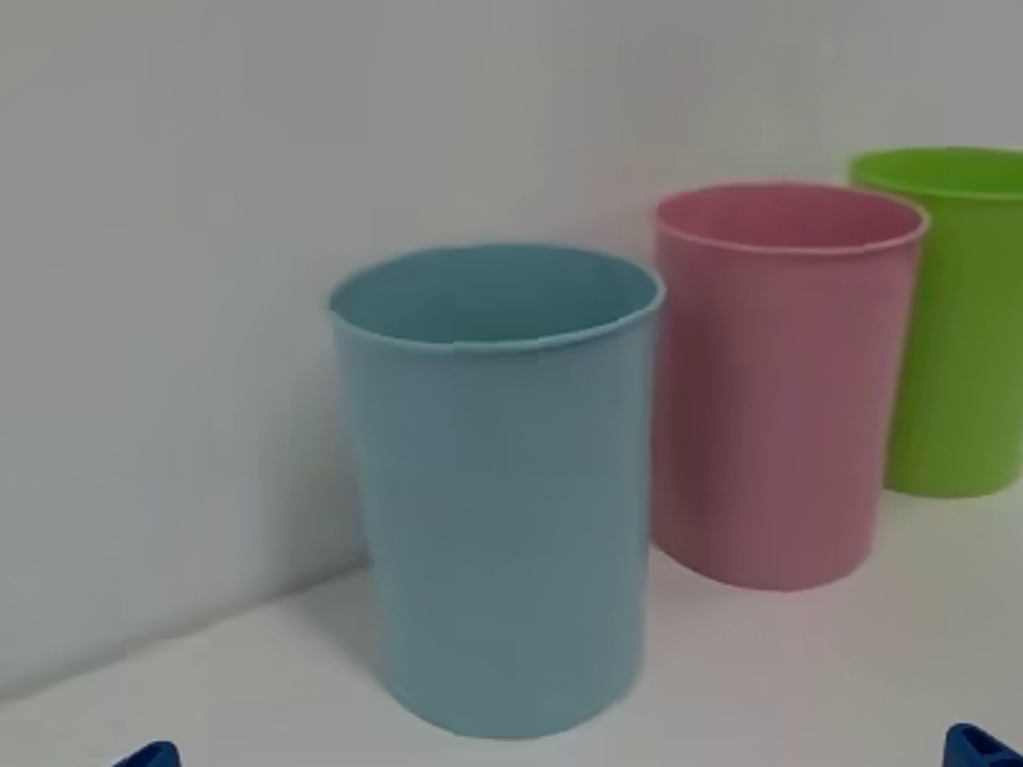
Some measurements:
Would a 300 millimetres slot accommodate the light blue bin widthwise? Yes
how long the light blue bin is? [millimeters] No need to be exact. Roughly 268 millimetres.
